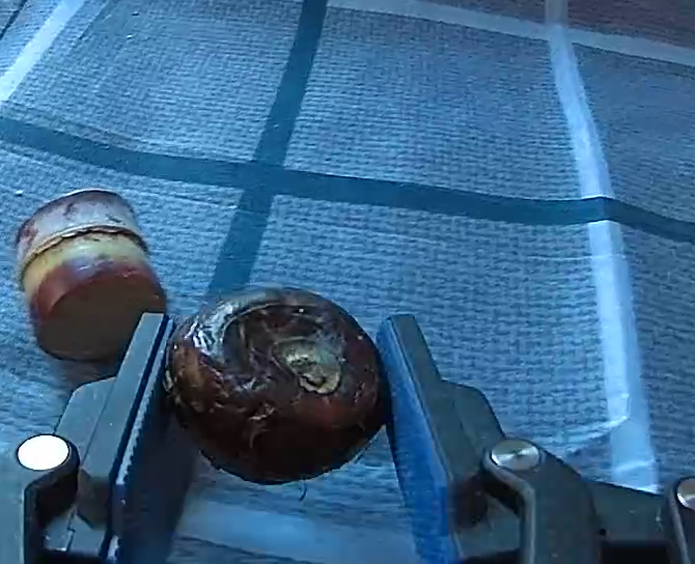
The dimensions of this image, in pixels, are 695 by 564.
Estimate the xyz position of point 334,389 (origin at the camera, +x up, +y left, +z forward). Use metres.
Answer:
(-0.018, 0.002, 0.107)

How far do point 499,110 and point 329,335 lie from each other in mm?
137

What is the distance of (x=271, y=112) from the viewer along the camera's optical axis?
0.212 metres

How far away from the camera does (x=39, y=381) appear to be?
5.76 inches

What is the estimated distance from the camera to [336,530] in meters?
0.132

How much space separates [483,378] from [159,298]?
81 mm

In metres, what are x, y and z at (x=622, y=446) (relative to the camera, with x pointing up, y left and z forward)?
(-0.041, -0.065, 0.138)

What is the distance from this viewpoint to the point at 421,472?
89mm

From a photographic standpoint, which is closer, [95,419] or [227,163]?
[95,419]

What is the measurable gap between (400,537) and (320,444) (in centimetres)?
4.3

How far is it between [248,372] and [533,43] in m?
0.203

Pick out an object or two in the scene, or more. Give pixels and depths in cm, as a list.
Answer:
- blue checked tablecloth [474,76]: 23.0 cm
- dark brown round fruit [277,387]: 10.4 cm
- small wrapped snack cup [90,273]: 13.3 cm

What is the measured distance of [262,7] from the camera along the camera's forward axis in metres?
0.243

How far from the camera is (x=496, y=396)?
15.2 cm

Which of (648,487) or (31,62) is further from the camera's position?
(31,62)

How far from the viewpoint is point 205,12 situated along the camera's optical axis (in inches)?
9.52

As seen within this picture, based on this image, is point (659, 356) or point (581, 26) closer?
point (659, 356)

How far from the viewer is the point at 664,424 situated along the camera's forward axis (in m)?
0.143
